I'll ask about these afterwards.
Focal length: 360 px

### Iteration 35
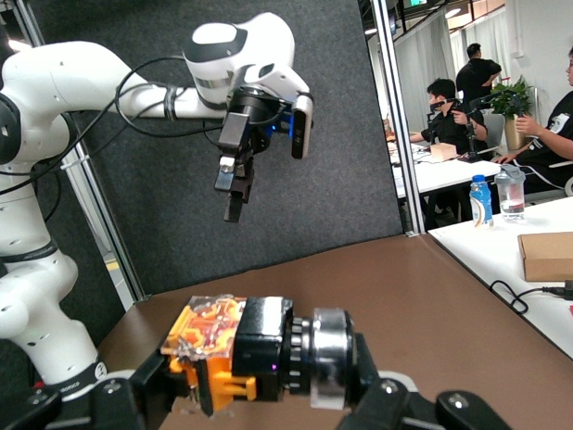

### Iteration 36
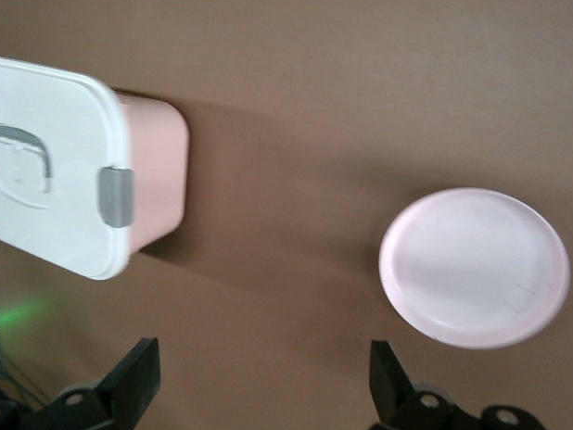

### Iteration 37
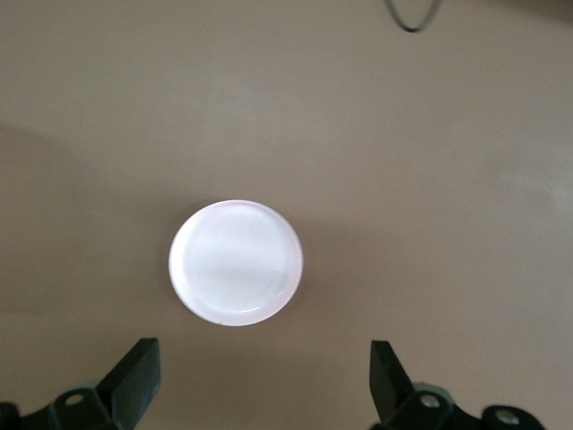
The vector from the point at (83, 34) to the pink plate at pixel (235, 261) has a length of 0.36 m.
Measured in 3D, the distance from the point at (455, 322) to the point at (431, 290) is 0.07 m.
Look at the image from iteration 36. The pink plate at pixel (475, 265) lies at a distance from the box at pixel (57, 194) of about 0.49 m.
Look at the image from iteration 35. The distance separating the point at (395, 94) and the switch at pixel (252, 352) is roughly 1.32 m.
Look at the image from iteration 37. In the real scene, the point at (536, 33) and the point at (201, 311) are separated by 0.63 m, point to point.
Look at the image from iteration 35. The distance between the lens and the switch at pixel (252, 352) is 0.12 m.
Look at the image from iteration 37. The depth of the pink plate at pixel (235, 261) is 0.52 m.
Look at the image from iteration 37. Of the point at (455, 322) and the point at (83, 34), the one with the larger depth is the point at (455, 322).
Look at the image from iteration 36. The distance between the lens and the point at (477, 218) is 0.38 m.
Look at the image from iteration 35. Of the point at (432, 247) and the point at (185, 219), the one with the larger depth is the point at (185, 219).
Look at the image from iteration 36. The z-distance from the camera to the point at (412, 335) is 0.45 m.
